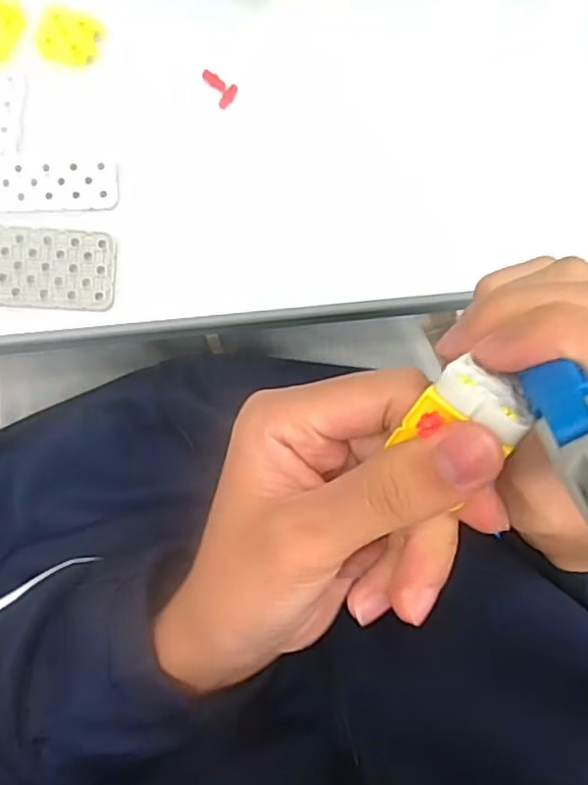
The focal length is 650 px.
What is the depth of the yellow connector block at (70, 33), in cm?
31.0
